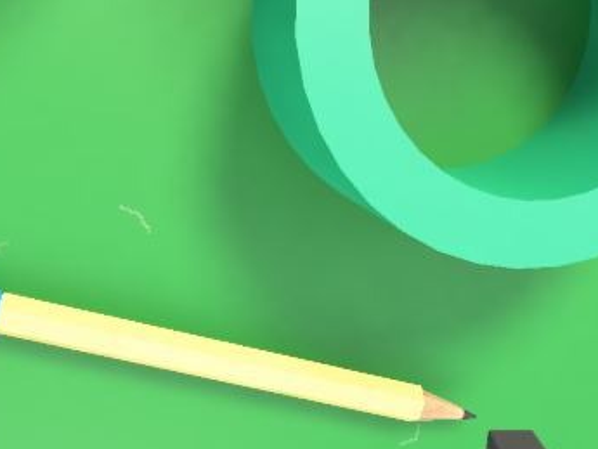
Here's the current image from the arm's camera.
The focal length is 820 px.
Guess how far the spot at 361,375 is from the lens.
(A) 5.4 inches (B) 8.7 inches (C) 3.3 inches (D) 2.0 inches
(B) 8.7 inches
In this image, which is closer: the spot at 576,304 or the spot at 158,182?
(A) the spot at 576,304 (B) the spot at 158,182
(B) the spot at 158,182
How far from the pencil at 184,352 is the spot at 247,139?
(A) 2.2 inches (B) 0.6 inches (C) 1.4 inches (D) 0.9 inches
(A) 2.2 inches
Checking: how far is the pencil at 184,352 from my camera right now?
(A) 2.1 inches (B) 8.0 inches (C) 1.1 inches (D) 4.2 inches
(B) 8.0 inches
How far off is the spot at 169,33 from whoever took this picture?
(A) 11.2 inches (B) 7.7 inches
(B) 7.7 inches
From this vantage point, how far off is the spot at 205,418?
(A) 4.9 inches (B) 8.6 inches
(B) 8.6 inches
